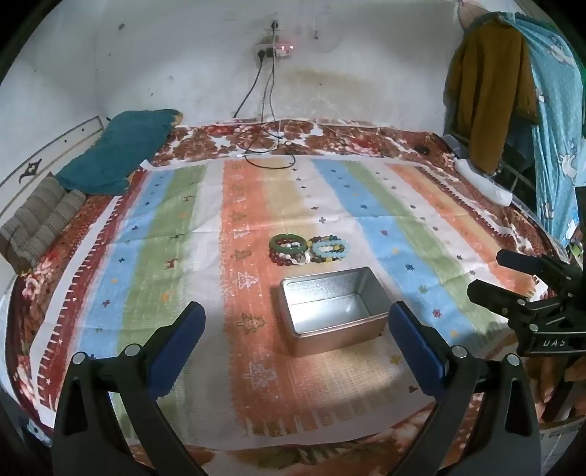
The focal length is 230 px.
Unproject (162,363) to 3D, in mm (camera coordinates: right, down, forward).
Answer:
(-50, 46, 64)

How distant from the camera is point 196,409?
0.652 feet

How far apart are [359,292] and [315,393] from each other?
0.184 m

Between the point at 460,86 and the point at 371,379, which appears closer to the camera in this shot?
the point at 371,379

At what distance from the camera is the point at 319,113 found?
105.0cm

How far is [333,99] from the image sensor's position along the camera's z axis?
100.8cm

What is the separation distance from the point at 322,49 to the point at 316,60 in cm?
7.4

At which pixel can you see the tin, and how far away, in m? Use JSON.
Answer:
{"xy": [331, 311], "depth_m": 0.342}

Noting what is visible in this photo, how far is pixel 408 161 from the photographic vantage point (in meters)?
0.972

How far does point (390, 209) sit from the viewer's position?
0.600 m

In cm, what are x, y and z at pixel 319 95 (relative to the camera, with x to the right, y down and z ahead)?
(11.5, -75.5, 97.9)

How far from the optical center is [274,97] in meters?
0.955

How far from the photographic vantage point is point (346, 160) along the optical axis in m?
0.853

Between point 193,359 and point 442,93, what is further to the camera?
point 442,93

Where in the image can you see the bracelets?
(310, 249)

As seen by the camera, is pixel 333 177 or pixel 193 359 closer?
pixel 193 359

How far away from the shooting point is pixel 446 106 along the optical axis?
1055 millimetres

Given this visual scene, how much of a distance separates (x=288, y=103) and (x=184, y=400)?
3.930 ft

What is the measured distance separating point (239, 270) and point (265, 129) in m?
0.828
